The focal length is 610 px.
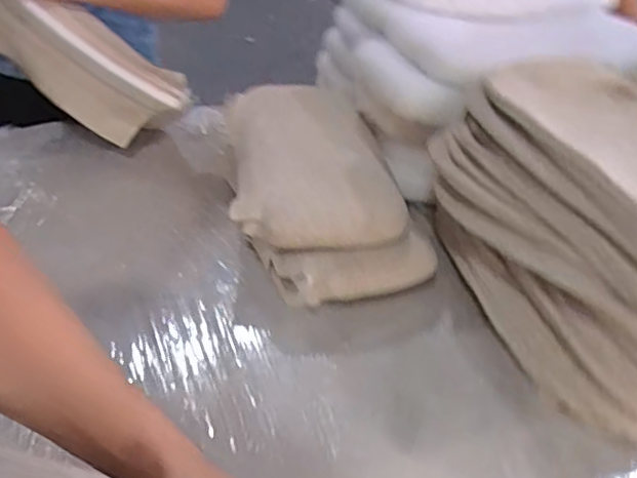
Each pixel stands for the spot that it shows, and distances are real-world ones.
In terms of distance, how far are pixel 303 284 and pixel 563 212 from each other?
32.7 cm

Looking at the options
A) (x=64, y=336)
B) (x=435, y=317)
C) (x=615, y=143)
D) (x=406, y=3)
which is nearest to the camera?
(x=64, y=336)

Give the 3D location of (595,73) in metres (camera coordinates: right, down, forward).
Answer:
(0.374, -0.224, 0.820)

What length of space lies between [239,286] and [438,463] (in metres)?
0.359

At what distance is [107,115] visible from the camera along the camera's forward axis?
104.7cm

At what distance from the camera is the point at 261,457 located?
0.627 metres

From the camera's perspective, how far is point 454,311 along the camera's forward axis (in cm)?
82.8

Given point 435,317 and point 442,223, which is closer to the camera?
point 435,317

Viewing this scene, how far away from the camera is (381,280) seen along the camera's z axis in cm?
77.8

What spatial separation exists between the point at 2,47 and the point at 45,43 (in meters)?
0.068

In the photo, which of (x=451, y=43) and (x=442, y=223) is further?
(x=451, y=43)

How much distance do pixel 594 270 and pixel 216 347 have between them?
17.42 inches

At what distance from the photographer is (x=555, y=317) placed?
26.75 inches

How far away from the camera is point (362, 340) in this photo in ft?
2.492

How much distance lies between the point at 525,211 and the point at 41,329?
51.8cm

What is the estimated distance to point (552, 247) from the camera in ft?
2.166

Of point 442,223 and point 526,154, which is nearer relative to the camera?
point 526,154

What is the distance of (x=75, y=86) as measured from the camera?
101.0cm

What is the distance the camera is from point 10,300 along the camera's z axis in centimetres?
40.2

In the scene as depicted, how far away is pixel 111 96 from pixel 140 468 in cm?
78.7

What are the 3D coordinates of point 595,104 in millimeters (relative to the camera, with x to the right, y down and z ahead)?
(363, -177, 795)

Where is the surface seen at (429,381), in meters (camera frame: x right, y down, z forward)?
(0.131, 0.168, 0.716)

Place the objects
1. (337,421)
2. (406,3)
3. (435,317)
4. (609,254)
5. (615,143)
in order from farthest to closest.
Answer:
(406,3)
(435,317)
(615,143)
(337,421)
(609,254)
